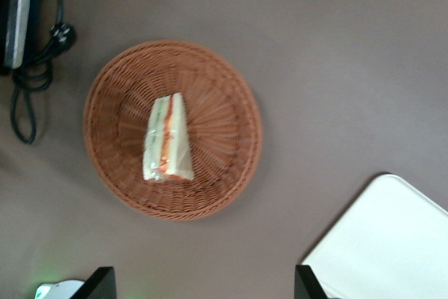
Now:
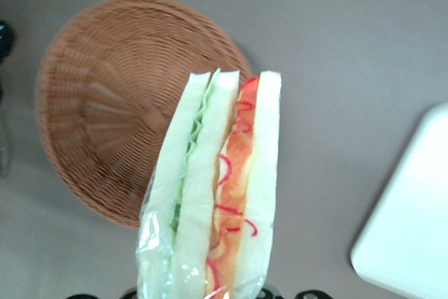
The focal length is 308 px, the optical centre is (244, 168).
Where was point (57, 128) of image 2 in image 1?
[97, 122]
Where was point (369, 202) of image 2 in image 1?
[322, 229]
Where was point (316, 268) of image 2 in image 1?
[272, 270]
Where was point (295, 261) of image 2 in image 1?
[257, 261]
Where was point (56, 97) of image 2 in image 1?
[102, 97]
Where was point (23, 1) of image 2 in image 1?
[91, 14]
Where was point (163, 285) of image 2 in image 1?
moved
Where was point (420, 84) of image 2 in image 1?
[377, 153]
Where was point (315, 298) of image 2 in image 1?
on the gripper
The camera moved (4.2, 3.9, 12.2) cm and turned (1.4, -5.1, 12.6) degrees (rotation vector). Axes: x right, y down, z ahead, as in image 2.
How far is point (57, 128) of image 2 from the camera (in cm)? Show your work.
Same point in image 1: (97, 122)
Lens distortion: small
Corrected for the turn = (97, 122) rotated by (-1.4, 5.1, -12.6) degrees = (124, 160)
Disparity in x = 124 - 57 = 67 px
Pixels from centre = 124 - 244 = -120 px
Depth = (focal length × move right - pixels from centre × move ahead) / disparity = (308 × 4.2 - (-120) × 12.2) / 67 = (1293.6 - (-1464)) / 67 = 2757.6 / 67 = 41.2 cm
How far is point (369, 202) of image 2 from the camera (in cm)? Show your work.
Same point in image 1: (322, 229)
Lens distortion: small
Corrected for the turn = (322, 229) rotated by (-1.4, 5.1, -12.6) degrees = (365, 216)
Disparity in y = 216 - 202 = 14 px
Pixels from centre = 216 - 168 = 48 px
Depth = (focal length × move down - pixels from centre × move ahead) / disparity = (308 × 3.9 - 48 × 12.2) / 14 = (1201.2 - 585.6) / 14 = 615.6 / 14 = 44.0 cm
